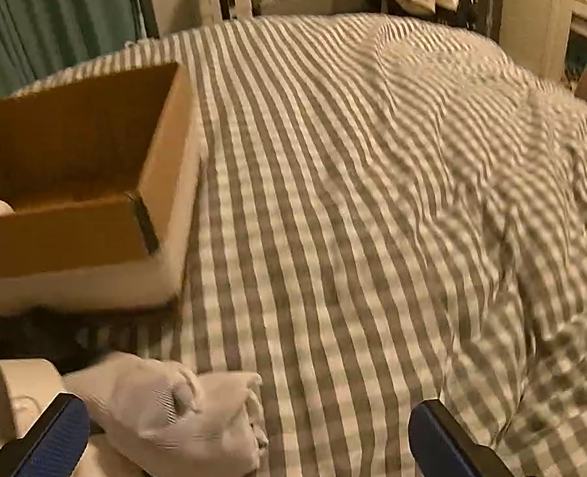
Input: Depth check: is the spot at pixel x=157, y=6 in front of the spot at pixel x=300, y=34 from the camera's point of view? Format: JSON
Output: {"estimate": false}
Input: Depth reading at the spot at pixel x=9, y=89 in millimetres? Roughly is fine. Format: JSON
Output: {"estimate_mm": 1753}
Input: Estimate the camera's range to the spot at pixel x=167, y=327. In millimetres, please. Roughly is fine. Format: JSON
Output: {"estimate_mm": 258}
Input: Is the spot at pixel x=366, y=270 farther from the camera than the spot at pixel x=445, y=157? Format: JSON
Output: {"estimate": false}
Input: Range to the spot at pixel x=118, y=65 in millimetres? Roughly is fine. Format: JSON
Output: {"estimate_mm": 595}
